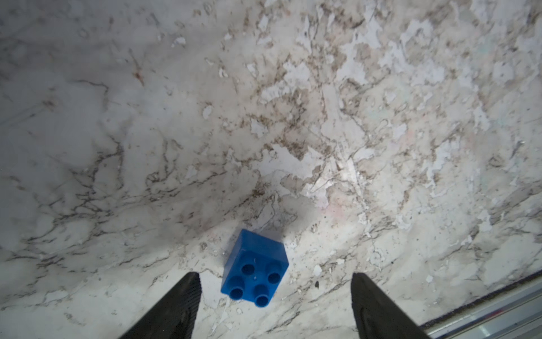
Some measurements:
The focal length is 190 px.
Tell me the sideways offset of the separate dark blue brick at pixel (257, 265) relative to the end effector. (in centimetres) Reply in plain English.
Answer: 0.9 centimeters left, roughly.
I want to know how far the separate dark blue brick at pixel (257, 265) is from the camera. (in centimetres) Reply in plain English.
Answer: Looks like 10.8 centimeters.
